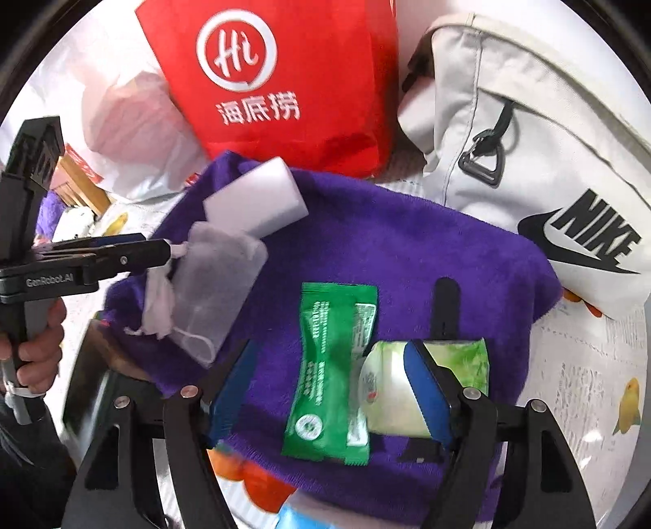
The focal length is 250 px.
* **distance from the white sponge block at x=256, y=200 to the red paper bag at x=285, y=77:** 4.2 in.
* **range point x=317, y=121 to the white crumpled cloth at x=159, y=301:** 8.0 in.
* **the purple towel at x=407, y=252 depth:** 7.6 in.
* **sensor-to-point x=137, y=307 distance:** 7.5 in.
* **the white crumpled cloth at x=159, y=301 distance to camera:** 6.8 in.
* **point x=501, y=258 depth estimate:** 6.1 in.
* **3D distance between the green sachet at x=334, y=366 and the purple towel at x=407, y=252:** 4.1 in.
* **camera range gap the white sponge block at x=256, y=200 over the green sachet at x=334, y=366:** 1.1 in.
